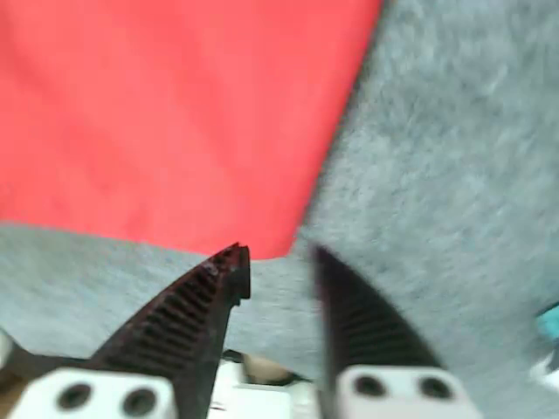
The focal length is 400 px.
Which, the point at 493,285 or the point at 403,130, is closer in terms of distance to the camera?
the point at 403,130

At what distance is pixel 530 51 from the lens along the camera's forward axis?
15.5 cm

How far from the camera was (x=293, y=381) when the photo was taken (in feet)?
0.934

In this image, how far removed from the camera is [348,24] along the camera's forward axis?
0.151 metres

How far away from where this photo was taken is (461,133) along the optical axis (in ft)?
0.572

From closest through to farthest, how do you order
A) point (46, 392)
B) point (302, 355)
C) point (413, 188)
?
point (46, 392) → point (413, 188) → point (302, 355)

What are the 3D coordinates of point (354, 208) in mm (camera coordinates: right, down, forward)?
(40, 2, 200)

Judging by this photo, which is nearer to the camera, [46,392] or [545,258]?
[46,392]

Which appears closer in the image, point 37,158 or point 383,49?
point 383,49

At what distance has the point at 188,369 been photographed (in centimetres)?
8.4

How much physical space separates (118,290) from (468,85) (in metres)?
0.219

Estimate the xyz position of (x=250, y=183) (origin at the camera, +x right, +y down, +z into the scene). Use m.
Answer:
(-0.012, -0.010, 0.195)

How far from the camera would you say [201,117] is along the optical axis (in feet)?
0.580

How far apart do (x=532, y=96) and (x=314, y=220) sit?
0.109m

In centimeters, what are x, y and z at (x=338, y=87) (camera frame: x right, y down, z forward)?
(2.6, -4.9, 16.5)

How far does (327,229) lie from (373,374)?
13.3 cm

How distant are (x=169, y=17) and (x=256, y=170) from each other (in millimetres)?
74

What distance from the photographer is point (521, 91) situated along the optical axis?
0.163 meters

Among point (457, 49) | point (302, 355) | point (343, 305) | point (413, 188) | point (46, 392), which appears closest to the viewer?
point (46, 392)

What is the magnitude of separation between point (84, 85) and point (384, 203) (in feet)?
0.489

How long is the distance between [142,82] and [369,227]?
0.423 feet

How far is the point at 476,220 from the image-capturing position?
0.200m

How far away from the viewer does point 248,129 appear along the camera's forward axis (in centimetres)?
17.8
